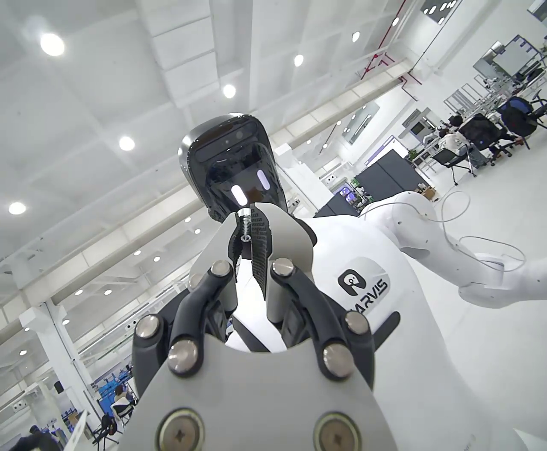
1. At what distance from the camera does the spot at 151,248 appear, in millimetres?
5087 mm
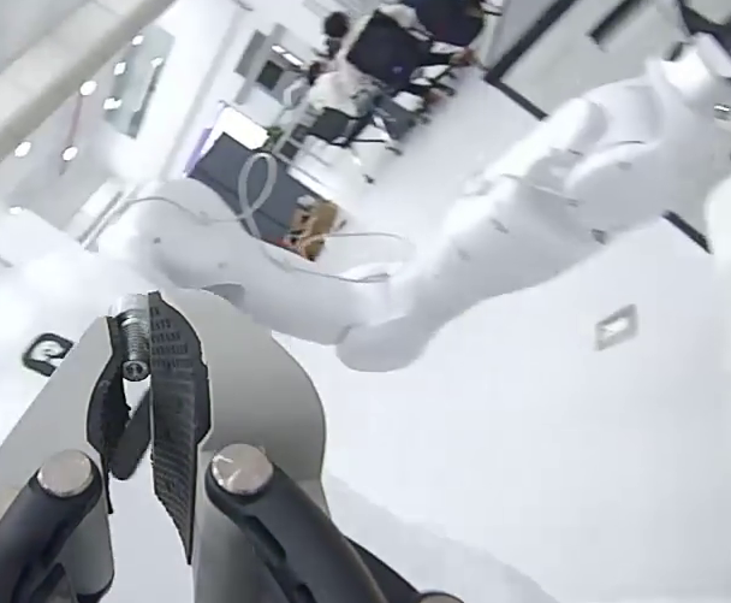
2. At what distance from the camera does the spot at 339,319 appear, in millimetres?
643 mm
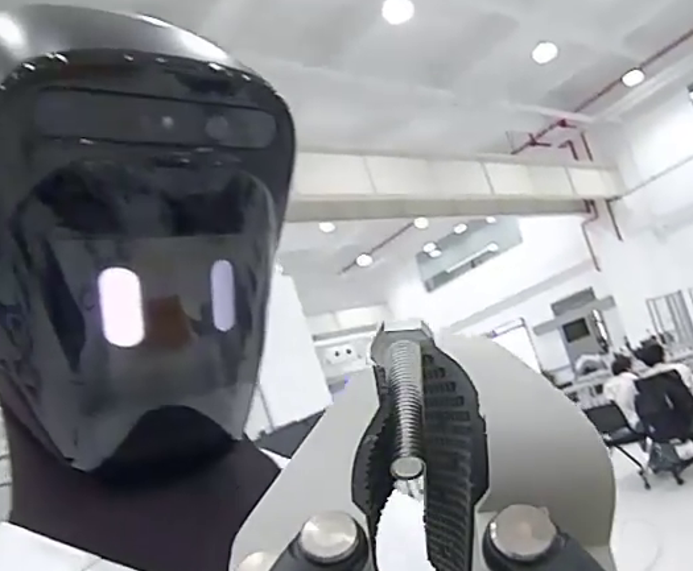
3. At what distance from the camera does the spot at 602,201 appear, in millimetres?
7199 mm
